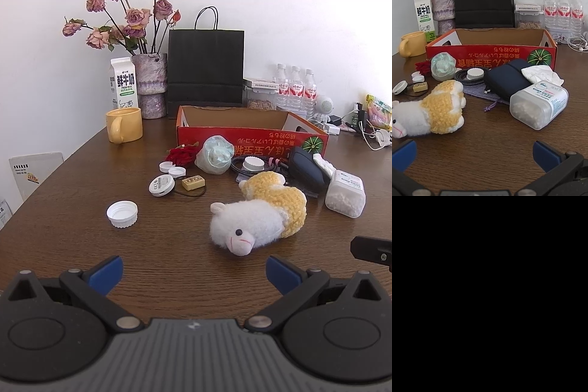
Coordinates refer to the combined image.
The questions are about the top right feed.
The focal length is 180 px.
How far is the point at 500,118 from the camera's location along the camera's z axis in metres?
0.292

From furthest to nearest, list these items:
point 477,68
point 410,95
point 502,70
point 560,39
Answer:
1. point 560,39
2. point 477,68
3. point 410,95
4. point 502,70

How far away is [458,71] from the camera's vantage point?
0.416 meters

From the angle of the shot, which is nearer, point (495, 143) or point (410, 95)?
point (495, 143)

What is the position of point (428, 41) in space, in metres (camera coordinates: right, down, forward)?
(-0.281, -0.264, 0.773)

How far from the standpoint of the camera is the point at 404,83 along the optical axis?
0.368 metres

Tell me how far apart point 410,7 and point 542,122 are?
98.1 cm

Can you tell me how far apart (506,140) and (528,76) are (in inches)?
5.35

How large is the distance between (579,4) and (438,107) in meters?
0.752

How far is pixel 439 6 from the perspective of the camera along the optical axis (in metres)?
0.711

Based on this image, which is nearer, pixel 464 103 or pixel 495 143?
pixel 495 143

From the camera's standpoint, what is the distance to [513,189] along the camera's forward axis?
0.600 ft

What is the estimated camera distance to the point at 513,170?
0.674ft

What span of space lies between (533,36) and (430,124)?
491 mm

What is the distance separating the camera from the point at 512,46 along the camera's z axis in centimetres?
39.8

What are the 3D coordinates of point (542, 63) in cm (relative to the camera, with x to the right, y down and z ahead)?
(12.6, -8.0, 40.8)

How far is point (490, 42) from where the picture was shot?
62.7cm
